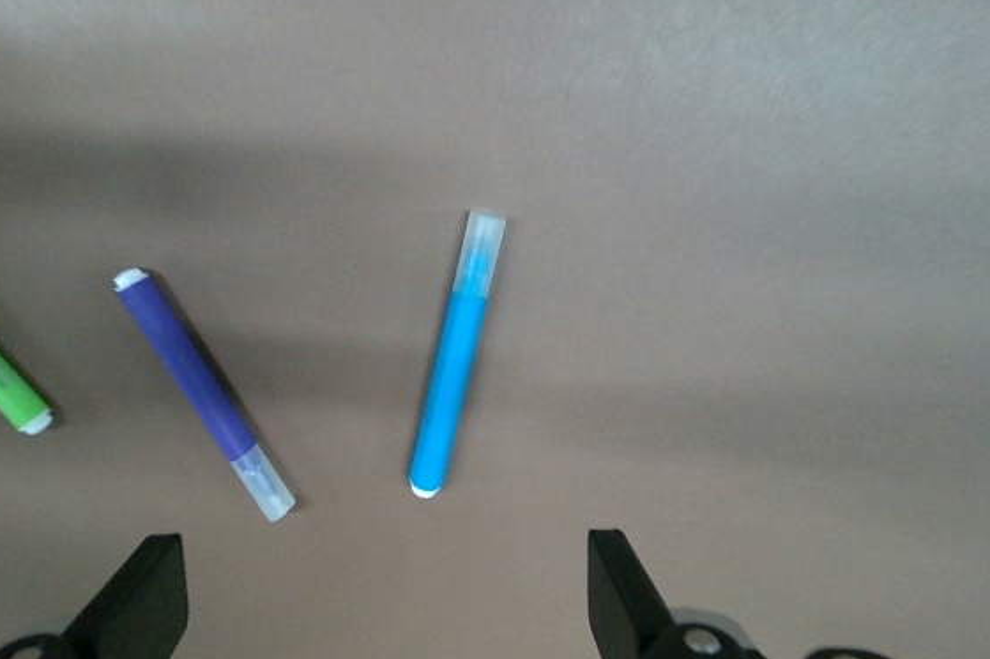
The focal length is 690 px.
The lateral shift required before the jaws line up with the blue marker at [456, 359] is 2 centimetres to the right.
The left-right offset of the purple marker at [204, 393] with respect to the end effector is 9 centimetres to the left.
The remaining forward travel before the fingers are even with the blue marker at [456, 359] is 13 centimetres.
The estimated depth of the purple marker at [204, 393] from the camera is 31 centimetres.
